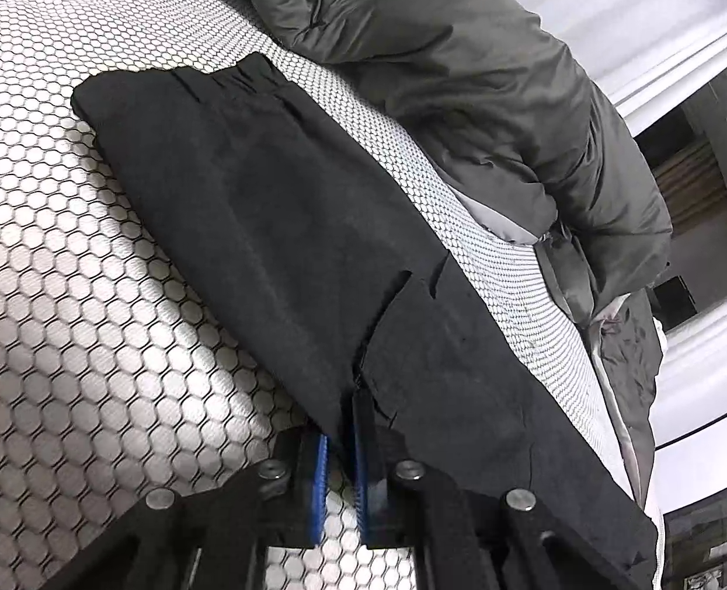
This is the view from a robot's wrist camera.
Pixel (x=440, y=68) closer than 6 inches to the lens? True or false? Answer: false
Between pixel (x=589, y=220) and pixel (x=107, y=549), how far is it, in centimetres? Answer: About 76.7 centimetres apart.
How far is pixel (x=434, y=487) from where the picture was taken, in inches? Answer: Looks like 2.8 inches.
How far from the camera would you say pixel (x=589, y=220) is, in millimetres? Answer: Close to 599 millimetres.
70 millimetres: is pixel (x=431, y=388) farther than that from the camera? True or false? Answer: true
